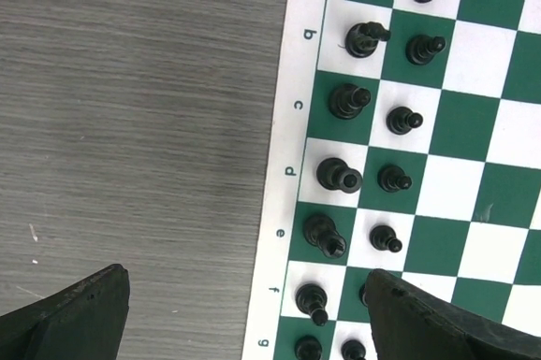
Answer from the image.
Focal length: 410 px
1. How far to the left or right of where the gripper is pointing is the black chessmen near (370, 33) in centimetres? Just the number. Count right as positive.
6.0
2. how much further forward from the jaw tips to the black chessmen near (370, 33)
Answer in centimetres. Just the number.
11.6
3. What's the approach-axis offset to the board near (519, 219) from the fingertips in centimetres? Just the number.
8.3
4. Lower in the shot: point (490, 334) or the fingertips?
point (490, 334)
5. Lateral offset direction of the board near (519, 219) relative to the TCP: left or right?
right
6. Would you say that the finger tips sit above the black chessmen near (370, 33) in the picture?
no
